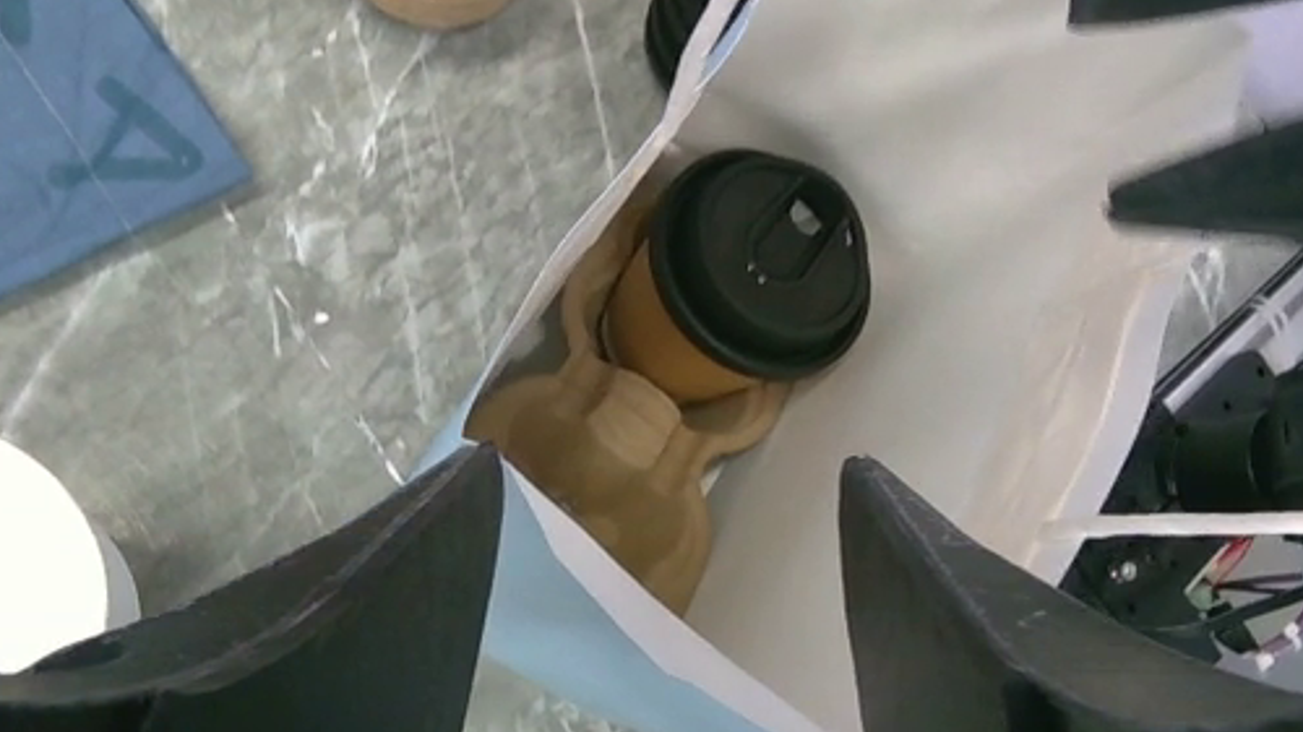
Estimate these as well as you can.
Hey, how wide's the takeout coffee (inches)? 3.3in
Can you tell how far the white paper bag is from the camera (inches)? 12.7in
